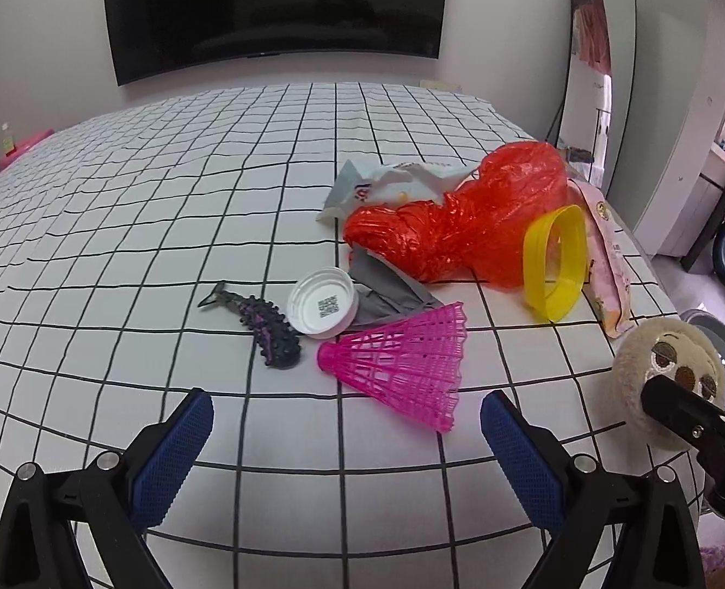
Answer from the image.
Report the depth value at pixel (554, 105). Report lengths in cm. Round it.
roughly 123 centimetres
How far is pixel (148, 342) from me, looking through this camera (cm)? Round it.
roughly 17 centimetres
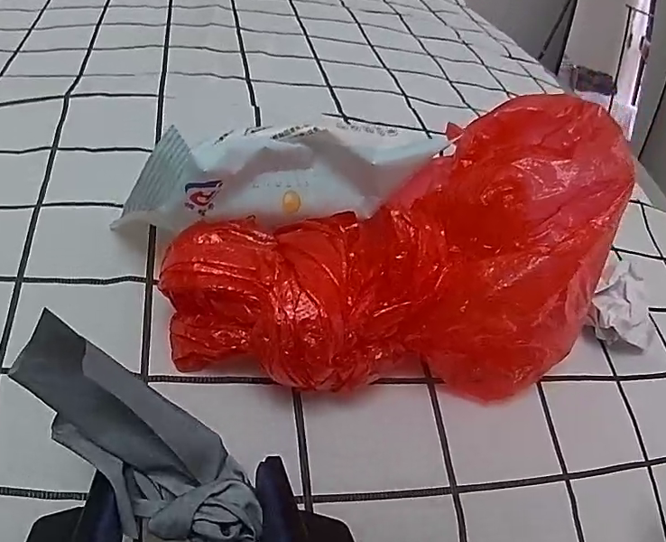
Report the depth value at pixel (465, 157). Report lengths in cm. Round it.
roughly 17 centimetres
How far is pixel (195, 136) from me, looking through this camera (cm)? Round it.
roughly 24 centimetres
